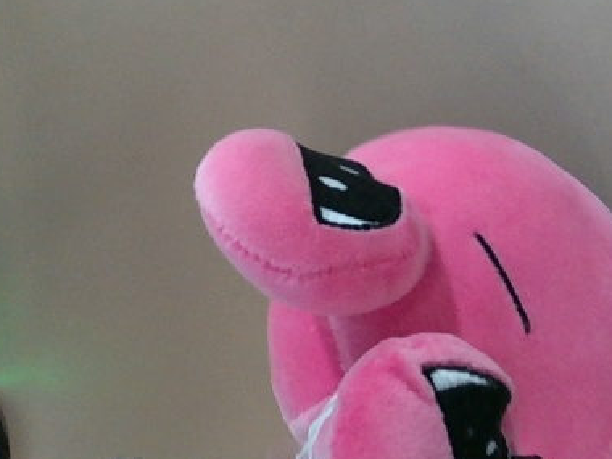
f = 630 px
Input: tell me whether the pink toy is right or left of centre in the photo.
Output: right
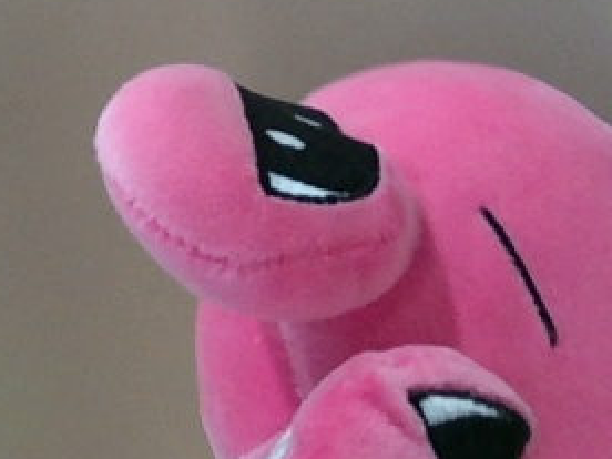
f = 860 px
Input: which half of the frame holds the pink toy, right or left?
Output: right
